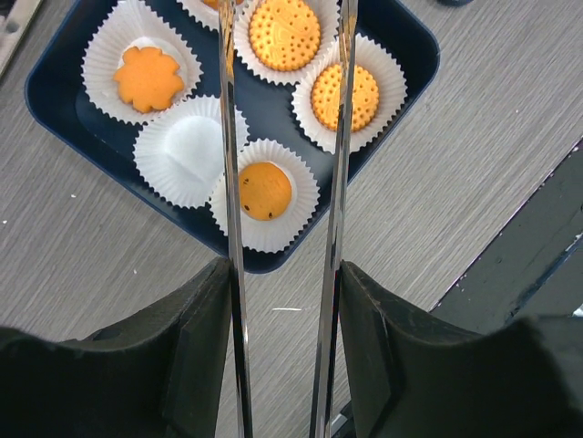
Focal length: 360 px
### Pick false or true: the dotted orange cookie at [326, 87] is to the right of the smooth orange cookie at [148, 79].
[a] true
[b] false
[a]

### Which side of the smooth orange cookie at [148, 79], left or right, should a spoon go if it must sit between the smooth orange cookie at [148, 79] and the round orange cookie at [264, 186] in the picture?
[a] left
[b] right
[b]

